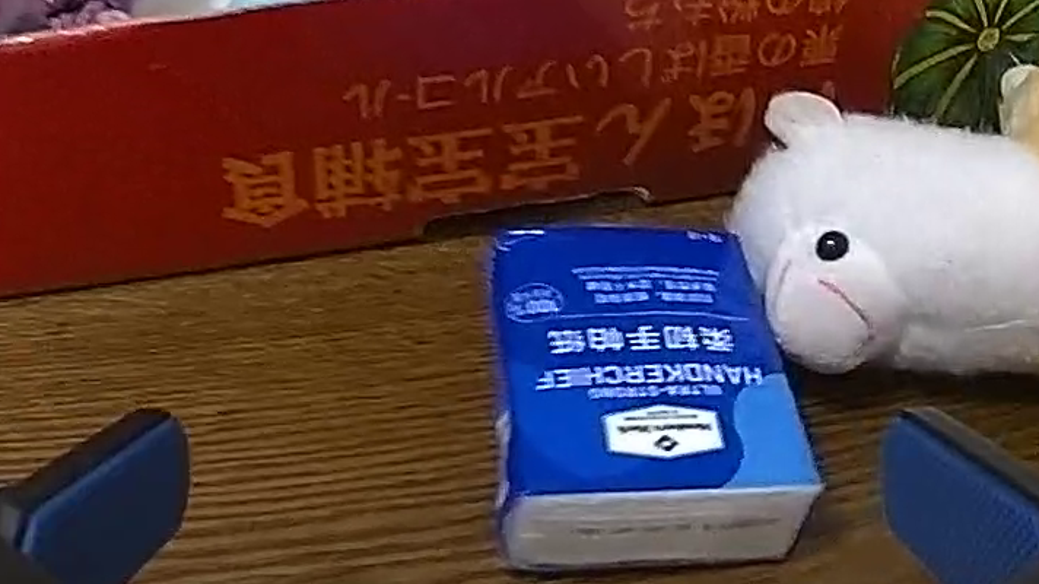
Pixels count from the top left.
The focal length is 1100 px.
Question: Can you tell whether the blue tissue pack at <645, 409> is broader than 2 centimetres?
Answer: yes

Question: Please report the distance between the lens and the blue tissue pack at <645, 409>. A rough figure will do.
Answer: about 19 centimetres

